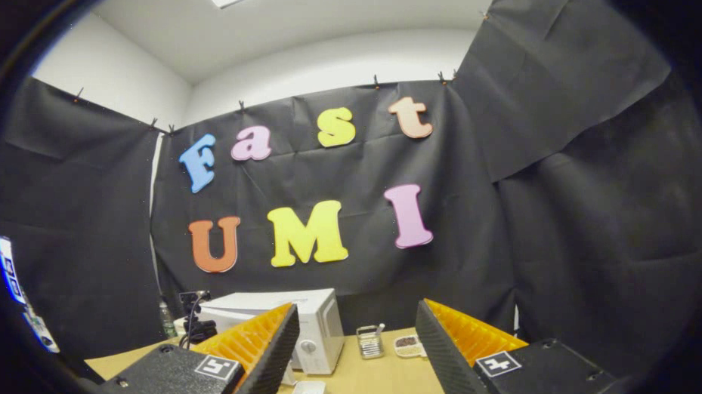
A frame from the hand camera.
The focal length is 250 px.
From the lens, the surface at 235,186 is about 1142 mm away.
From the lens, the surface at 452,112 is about 1136 mm away.
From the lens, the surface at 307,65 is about 1728 mm away.
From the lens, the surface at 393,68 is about 1587 mm away.
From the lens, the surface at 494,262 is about 905 mm away.
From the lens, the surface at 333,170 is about 1129 mm away.
